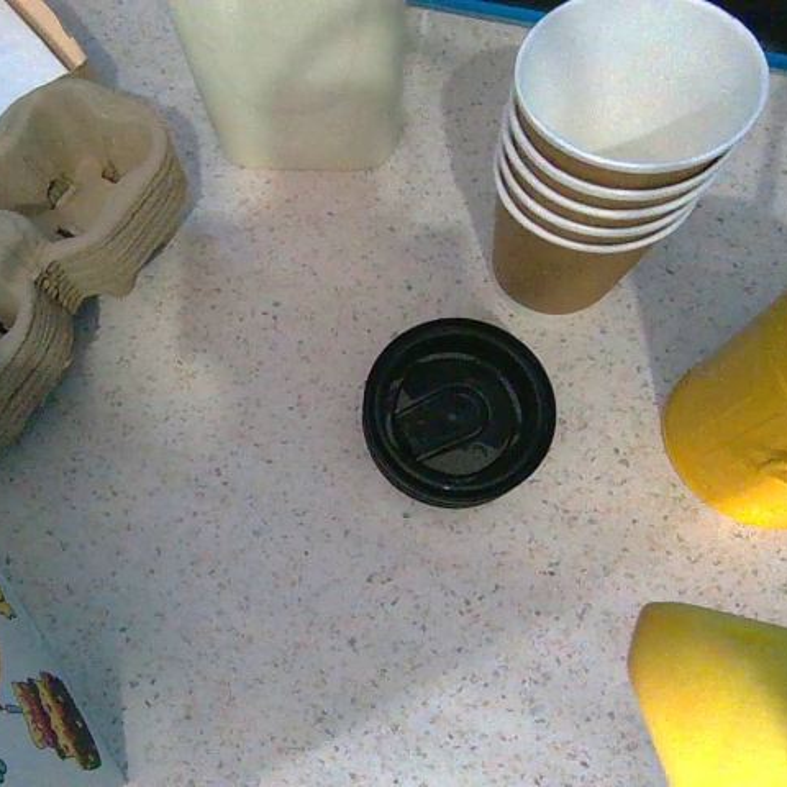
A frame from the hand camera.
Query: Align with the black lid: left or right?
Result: right
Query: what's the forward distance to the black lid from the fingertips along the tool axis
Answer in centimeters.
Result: 21.4 cm
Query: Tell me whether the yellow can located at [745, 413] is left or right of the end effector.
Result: right
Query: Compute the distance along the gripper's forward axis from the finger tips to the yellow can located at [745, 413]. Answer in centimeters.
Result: 16.0 cm
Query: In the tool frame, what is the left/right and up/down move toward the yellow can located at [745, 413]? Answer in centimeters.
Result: 17.7 cm right, 4.6 cm down
